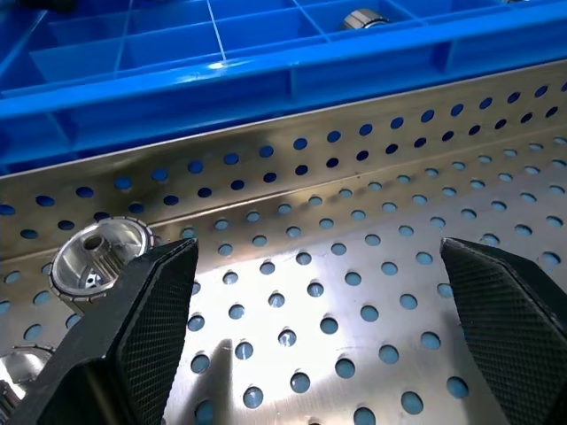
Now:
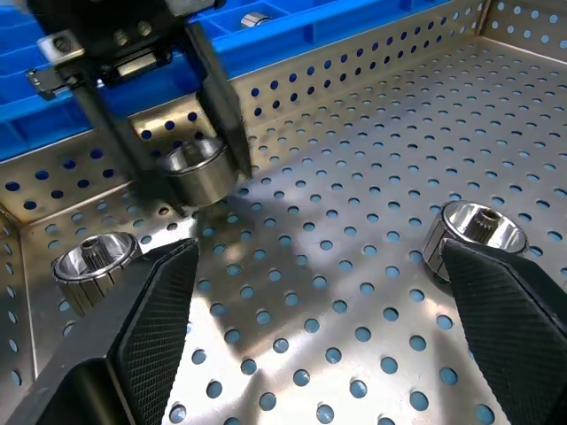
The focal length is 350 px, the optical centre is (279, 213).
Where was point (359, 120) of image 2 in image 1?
[487, 208]
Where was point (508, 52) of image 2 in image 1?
out of view
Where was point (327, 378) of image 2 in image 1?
out of view
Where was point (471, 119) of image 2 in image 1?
out of view
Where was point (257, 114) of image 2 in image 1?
[332, 163]
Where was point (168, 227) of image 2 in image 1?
hidden
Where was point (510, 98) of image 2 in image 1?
out of view
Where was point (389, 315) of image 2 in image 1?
out of view
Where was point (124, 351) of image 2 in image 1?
on the gripper
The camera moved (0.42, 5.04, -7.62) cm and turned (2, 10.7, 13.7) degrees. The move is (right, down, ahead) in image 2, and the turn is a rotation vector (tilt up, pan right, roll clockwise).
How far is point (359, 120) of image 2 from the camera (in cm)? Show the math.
In image 1: (487, 208)
Lens distortion: small
With the camera's turn undone = (487, 208) rotated by (-2, -10.7, -13.7) degrees = (402, 183)
Disparity in y = 183 - 120 = 63 px
Pixels from centre = 183 - 213 = -30 px
Depth = (focal length * move down - pixels from centre * move ahead) / disparity = (350 * 5.04 - (-30) * (-7.62)) / 63 = (1764 - 228.6) / 63 = 1535.4 / 63 = 24.4 cm
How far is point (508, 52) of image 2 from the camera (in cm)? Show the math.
In image 1: out of view, so can't triangulate
Estimated depth: about 29.3 cm
